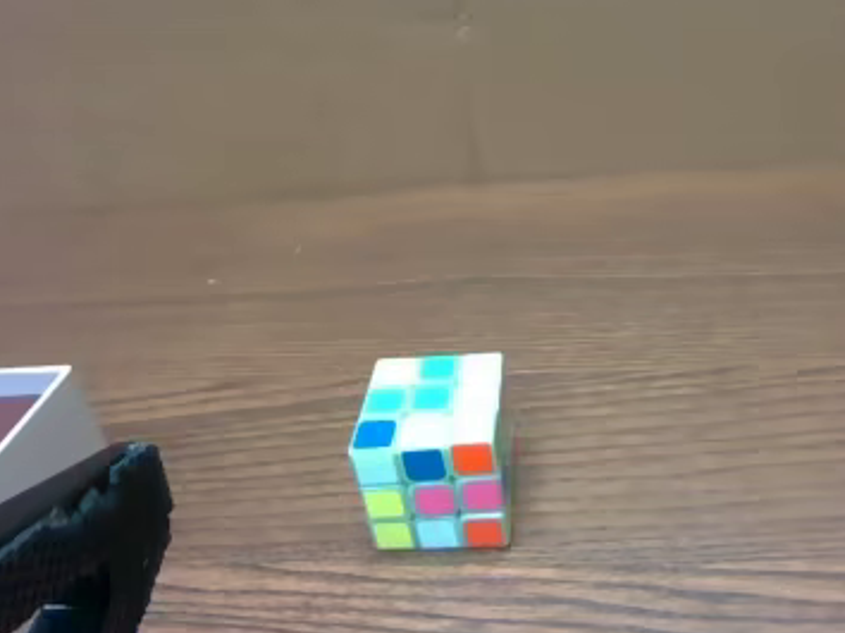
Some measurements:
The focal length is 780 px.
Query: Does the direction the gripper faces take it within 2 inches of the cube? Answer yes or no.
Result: no
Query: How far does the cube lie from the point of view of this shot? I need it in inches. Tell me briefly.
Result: 11.9 inches from the camera.
